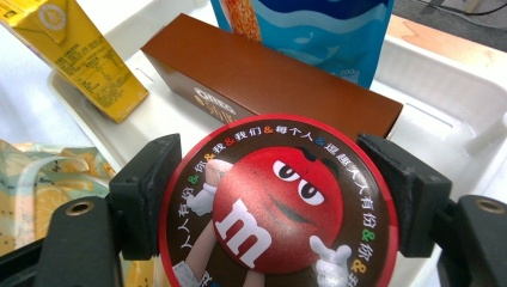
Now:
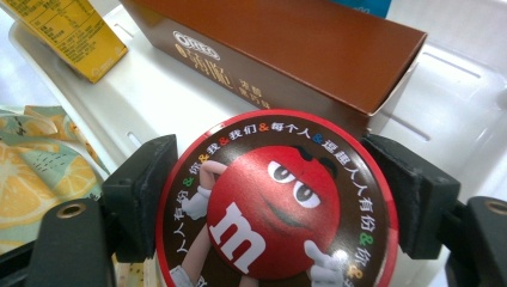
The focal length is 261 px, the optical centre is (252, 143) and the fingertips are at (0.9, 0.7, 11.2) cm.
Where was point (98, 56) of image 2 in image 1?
[124, 101]
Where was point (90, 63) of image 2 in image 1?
[117, 108]
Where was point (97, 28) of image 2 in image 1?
[125, 78]
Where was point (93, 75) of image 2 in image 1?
[119, 117]
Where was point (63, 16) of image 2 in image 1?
[100, 72]
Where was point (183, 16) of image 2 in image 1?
[204, 78]
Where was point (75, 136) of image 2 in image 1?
[108, 175]
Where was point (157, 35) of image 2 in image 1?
[174, 81]
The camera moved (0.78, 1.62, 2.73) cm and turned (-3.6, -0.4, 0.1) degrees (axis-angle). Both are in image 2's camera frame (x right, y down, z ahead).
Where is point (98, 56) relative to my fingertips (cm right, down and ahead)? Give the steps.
Match in image 1: (124, 101)
Lens distortion: small
With the camera's turn undone = (124, 101) rotated by (3.6, 0.4, -0.1) degrees = (125, 84)
Shift in y = 84 - 56 = 28 px
Pixels from centre = 84 - 143 = -59 px
Depth = (focal length · move down - pixels from centre · move ahead) / shift = (261 · 1.62 - (-59) · 2.73) / 28 = (422.82 - (-161.07)) / 28 = 583.89 / 28 = 20.9 cm
Right of the camera ≈ -12.5 cm
Down from the camera ≈ -7.0 cm
Offset = (right, down, depth) - fingertips = (-12.5, -7.0, 20.9) - (0.9, 0.7, 11.2) = (-13.4, -7.7, 9.7) cm
Between the fingers? no
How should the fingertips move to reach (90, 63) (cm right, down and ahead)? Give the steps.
Match in image 1: (117, 108)
Lens distortion: small
With the camera's turn undone = (117, 108) rotated by (3.6, 0.4, -0.1) degrees = (118, 92)
Shift in y = 92 - 63 = 29 px
Pixels from centre = 92 - 143 = -51 px
Depth = (focal length · move down - pixels from centre · move ahead) / shift = (261 · 1.62 - (-51) · 2.73) / 29 = (422.82 - (-139.23)) / 29 = 562.05 / 29 = 19.4 cm
Right of the camera ≈ -12.2 cm
Down from the camera ≈ -6.0 cm
Offset = (right, down, depth) - fingertips = (-12.2, -6.0, 19.4) - (0.9, 0.7, 11.2) = (-13.1, -6.7, 8.2) cm
Between the fingers? no
